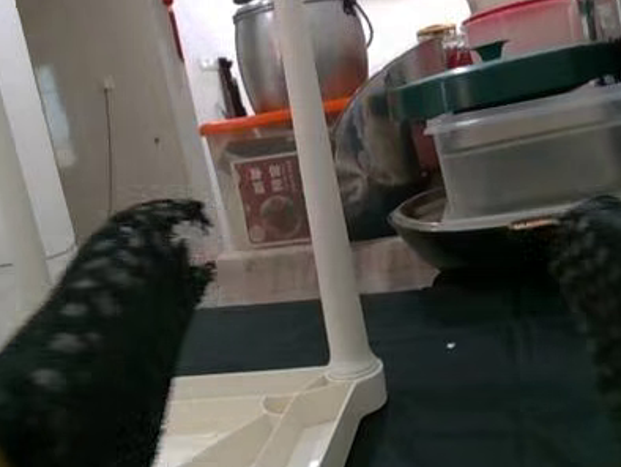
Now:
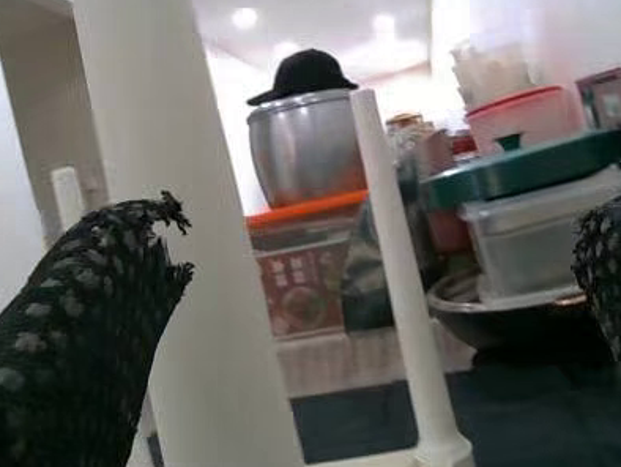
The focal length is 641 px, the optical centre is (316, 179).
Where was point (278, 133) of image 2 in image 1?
[263, 33]
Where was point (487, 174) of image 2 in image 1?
[457, 86]
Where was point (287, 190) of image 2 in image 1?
[271, 94]
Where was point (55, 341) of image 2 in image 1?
on the gripper
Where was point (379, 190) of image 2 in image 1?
[295, 93]
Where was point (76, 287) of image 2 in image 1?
on the gripper
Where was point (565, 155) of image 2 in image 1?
[540, 68]
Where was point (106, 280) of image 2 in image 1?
on the gripper
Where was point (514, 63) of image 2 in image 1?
out of view
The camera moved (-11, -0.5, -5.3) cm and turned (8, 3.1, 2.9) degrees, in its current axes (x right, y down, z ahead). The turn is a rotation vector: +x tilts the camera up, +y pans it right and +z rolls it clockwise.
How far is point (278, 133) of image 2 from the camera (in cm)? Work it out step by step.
Match in image 1: (263, 33)
Lens distortion: small
Corrected for the turn = (263, 33) rotated by (-8, -3.1, -2.9) degrees = (224, 128)
Parallax in x = 224 - 278 = -54 px
Pixels from centre = 224 - 316 = -92 px
Depth = (focal length * move right - pixels from centre * move ahead) / parallax = (641 * (-11) - (-92) * (-5.3)) / (-54) = (-7051 - 487.6) / (-54) = -7538.6 / (-54) = 139.6 cm
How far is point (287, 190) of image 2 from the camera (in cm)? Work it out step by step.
Match in image 1: (271, 94)
Lens distortion: small
Corrected for the turn = (271, 94) rotated by (-8, -3.1, -2.9) degrees = (234, 187)
Parallax in x = 234 - 287 = -53 px
Pixels from centre = 234 - 316 = -82 px
Depth = (focal length * move right - pixels from centre * move ahead) / parallax = (641 * (-11) - (-82) * (-5.3)) / (-53) = (-7051 - 434.6) / (-53) = -7485.6 / (-53) = 141.2 cm
